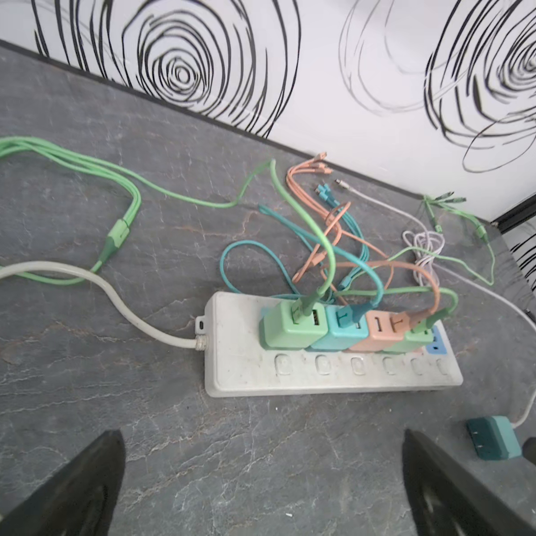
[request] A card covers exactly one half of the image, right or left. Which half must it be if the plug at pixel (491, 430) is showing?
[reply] left
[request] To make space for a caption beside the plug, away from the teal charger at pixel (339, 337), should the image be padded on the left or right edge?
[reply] right
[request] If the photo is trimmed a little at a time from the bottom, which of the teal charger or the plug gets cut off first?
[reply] the plug
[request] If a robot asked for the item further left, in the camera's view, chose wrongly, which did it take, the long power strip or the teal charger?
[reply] the teal charger
